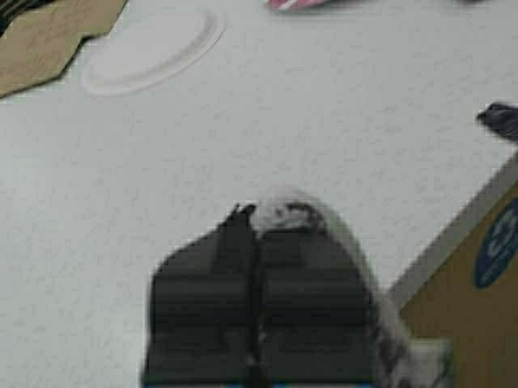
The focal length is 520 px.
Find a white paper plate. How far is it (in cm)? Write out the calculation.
Pixel: (150, 52)
Endpoints: (82, 83), (219, 17)
Apparent size = sqrt((219 - 82)^2 + (83 - 17)^2) = 152 px
Physical size: about 20.5 cm
Depth = focal length * physical size / apparent size = 520 * 20.5 / 152 = 70.1 cm
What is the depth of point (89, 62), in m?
0.731
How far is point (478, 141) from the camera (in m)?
0.394
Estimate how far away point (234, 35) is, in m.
0.663
